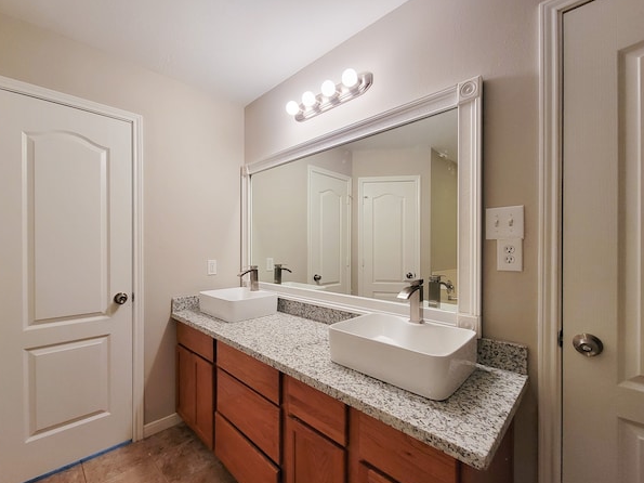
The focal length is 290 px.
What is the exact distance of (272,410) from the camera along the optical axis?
119cm

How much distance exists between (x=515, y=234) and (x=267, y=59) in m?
1.67

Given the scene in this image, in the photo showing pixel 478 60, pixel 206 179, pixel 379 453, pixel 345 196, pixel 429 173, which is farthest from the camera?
pixel 206 179

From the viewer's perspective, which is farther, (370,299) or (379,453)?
(370,299)

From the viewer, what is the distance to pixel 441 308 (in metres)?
1.28

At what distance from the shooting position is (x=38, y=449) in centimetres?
146

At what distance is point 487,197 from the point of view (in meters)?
1.13

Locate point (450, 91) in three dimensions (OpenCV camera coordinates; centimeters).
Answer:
(53, -61, 122)

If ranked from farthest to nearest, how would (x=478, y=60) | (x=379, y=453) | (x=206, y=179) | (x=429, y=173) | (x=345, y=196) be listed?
(x=206, y=179), (x=345, y=196), (x=429, y=173), (x=478, y=60), (x=379, y=453)

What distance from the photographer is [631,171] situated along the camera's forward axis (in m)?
0.88

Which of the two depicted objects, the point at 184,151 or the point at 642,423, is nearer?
the point at 642,423

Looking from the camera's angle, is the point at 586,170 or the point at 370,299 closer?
the point at 586,170

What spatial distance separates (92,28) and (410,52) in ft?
5.42

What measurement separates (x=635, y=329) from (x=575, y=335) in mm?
139

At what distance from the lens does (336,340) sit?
3.62ft

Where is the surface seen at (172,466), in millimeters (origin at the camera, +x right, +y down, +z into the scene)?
(-852, 1278, 1593)

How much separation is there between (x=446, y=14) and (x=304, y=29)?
0.71 m

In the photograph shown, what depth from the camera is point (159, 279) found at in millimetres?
1901

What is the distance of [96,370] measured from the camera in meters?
1.65

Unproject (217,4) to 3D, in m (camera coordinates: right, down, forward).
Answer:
(-0.50, -1.12, 1.39)

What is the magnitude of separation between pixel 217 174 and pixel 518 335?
6.81 ft

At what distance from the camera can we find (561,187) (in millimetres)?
983

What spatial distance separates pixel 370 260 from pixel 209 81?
1652mm
